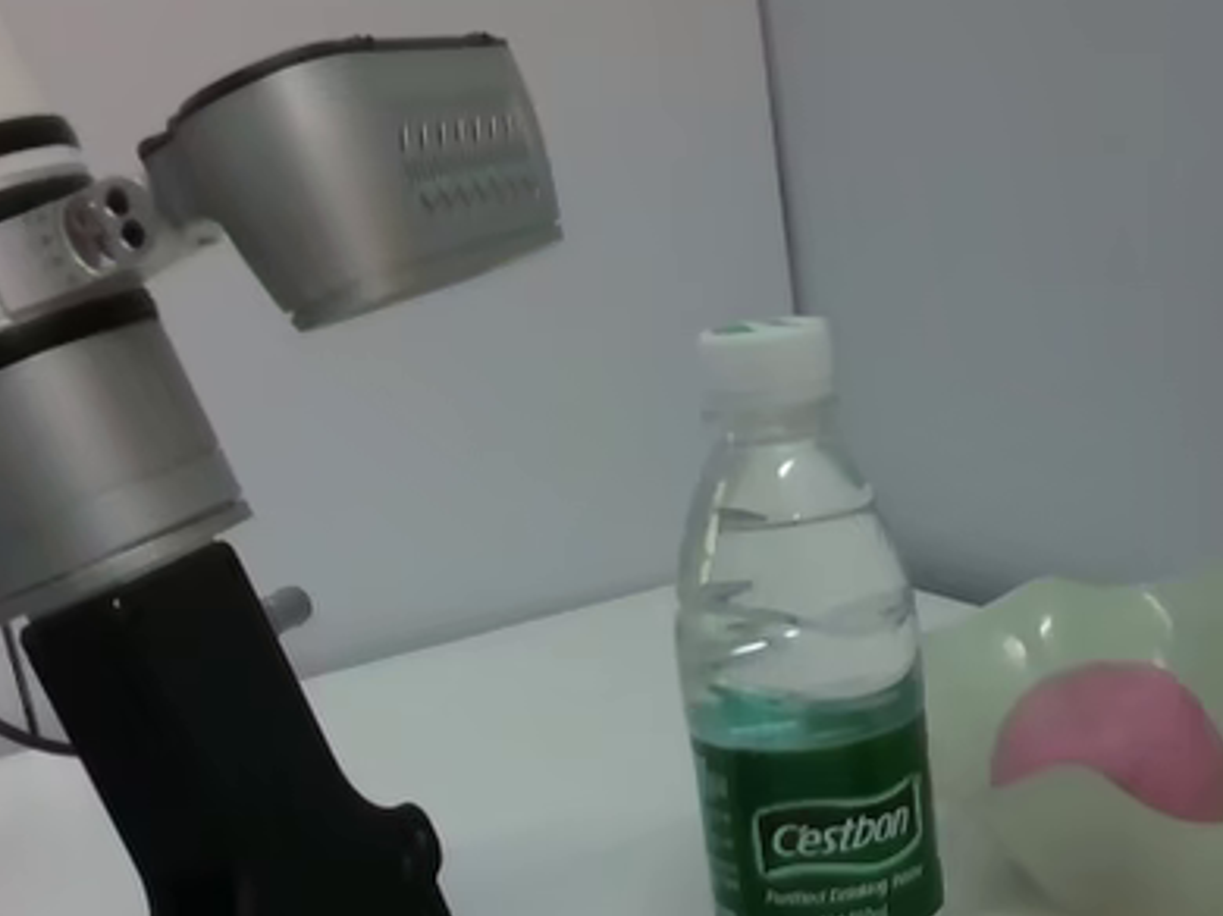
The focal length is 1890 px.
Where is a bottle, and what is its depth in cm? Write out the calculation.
Position in the image: (798, 628)
Edge pixels: (685, 694), (919, 672)
Apparent size = sqrt((919 - 685)^2 + (694 - 672)^2) = 235 px
Physical size: about 5.7 cm
Distance from the camera = focal length * physical size / apparent size = 1890 * 5.7 / 235 = 45.8 cm
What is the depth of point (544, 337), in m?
0.901
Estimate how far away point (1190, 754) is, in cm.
52.4
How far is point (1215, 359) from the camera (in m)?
0.695
